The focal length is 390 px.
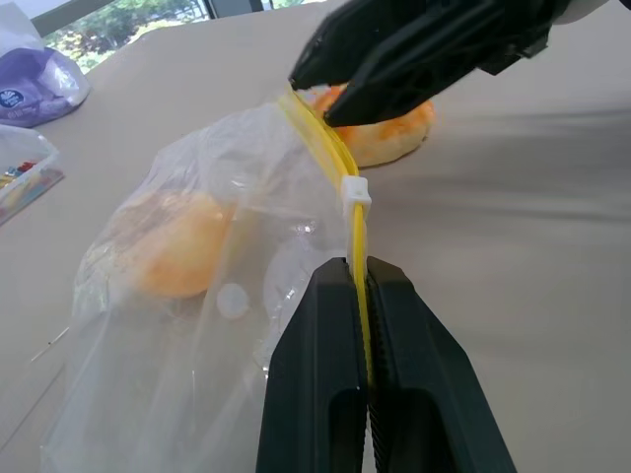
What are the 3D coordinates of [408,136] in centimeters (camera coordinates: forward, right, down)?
(24.3, 5.8, -6.3)

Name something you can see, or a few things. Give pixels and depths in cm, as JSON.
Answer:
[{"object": "bag", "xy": [186, 296], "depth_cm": 19.4}]

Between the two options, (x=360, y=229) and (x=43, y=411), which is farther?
(x=43, y=411)

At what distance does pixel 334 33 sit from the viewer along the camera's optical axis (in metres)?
0.146

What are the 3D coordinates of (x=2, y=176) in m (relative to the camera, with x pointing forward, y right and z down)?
(0.373, -0.306, -0.059)

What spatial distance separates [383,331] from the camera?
0.220 ft

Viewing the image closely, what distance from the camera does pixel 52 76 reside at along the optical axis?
1.605ft

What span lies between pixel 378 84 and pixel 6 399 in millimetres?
236

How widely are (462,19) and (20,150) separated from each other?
415 millimetres

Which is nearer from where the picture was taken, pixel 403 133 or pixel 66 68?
pixel 403 133

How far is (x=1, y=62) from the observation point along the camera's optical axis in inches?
17.37

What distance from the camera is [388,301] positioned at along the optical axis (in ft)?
0.236

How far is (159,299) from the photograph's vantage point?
19.6cm

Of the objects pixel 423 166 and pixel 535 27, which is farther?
pixel 423 166

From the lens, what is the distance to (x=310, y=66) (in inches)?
6.12

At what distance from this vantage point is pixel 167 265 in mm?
195

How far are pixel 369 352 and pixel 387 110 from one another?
96 mm
